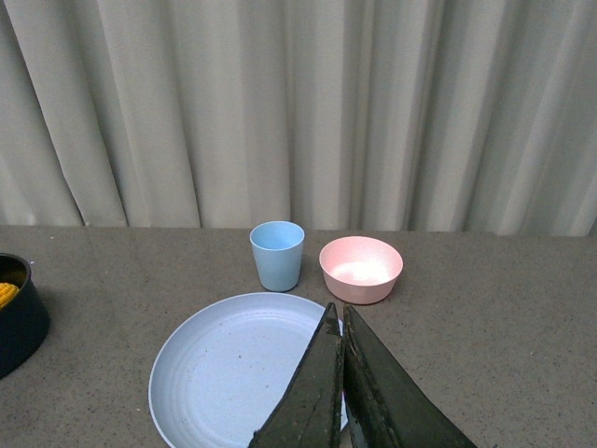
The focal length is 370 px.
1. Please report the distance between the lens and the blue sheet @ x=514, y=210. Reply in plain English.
I can't see the blue sheet here.
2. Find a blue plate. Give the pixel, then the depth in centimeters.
x=215, y=374, 40.9 cm
